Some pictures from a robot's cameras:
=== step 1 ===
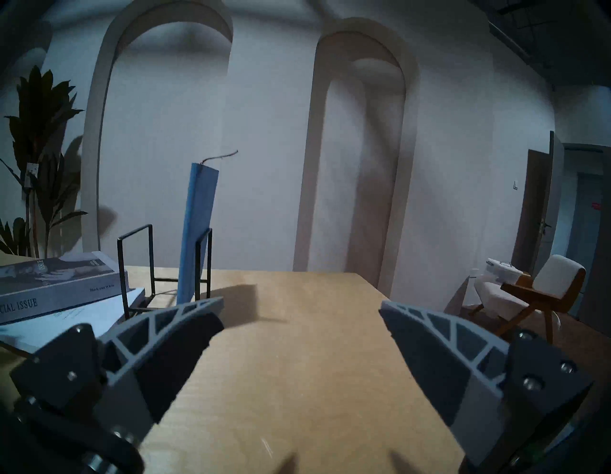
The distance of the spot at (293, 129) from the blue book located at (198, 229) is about 4 feet.
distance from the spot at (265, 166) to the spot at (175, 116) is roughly 2 feet
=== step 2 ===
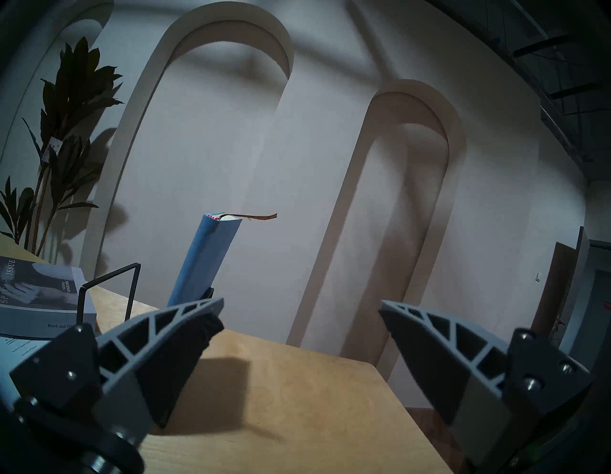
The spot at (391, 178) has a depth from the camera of 5 feet.
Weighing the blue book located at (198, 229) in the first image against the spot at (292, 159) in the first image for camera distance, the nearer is the blue book located at (198, 229) in the first image.
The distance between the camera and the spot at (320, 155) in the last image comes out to 4 feet.
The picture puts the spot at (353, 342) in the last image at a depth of 5 feet.
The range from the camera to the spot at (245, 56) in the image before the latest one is 4 feet.
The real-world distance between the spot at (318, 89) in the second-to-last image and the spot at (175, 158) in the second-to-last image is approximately 3 feet.
